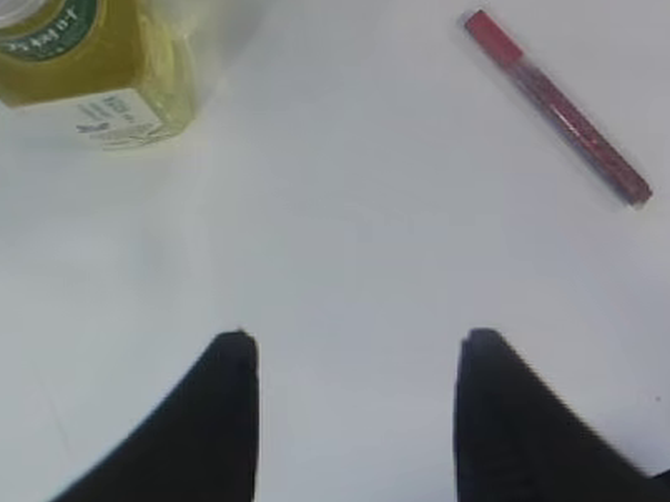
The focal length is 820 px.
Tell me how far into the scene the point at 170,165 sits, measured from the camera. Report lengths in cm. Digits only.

42.1

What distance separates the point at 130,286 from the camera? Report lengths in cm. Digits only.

42.0

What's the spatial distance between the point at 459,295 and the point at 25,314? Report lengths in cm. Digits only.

21.9

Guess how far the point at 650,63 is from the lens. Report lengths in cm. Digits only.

42.5

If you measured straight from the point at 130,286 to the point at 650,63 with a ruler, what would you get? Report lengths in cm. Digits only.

29.4

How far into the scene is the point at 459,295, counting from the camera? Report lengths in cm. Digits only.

42.3

